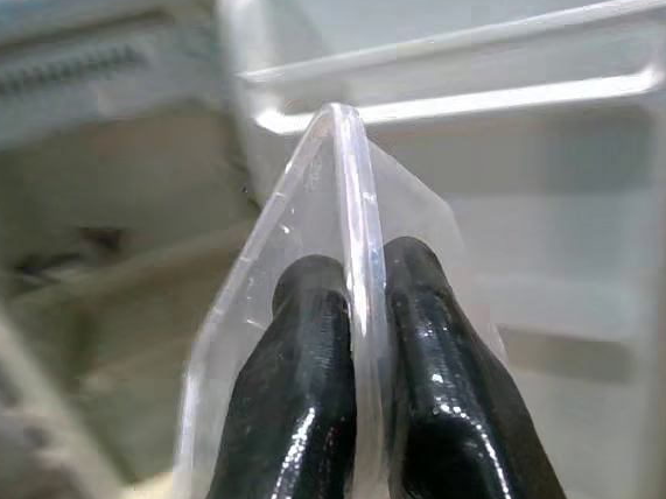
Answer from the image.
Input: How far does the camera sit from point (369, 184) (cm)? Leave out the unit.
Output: 9.6
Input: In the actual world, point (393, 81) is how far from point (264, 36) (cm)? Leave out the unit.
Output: 13.3
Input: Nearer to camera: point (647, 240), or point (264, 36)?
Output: point (647, 240)
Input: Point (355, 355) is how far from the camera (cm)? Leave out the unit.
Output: 6.9
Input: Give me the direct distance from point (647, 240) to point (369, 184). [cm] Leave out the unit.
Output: 33.4
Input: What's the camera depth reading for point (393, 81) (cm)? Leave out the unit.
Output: 38.9
